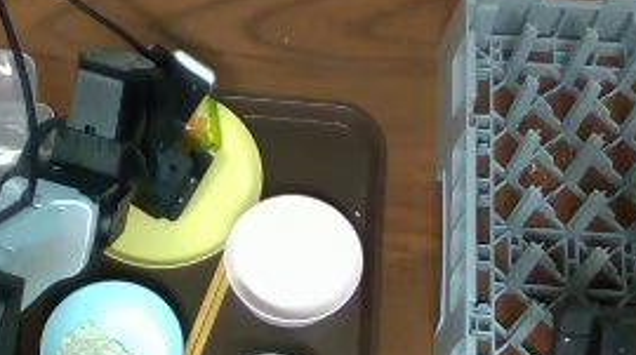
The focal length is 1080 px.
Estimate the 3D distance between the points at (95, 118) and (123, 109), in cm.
2.5
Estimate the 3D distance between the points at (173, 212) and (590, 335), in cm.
38.0
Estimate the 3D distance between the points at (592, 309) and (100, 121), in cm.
35.5
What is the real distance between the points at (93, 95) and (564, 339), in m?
0.358
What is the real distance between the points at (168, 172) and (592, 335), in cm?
37.1
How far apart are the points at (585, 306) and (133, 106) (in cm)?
34.1
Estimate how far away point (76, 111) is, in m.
0.766
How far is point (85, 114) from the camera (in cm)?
76.5
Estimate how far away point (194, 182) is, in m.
0.915
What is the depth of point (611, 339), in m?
0.659
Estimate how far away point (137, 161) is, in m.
0.844
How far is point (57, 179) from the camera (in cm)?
73.3
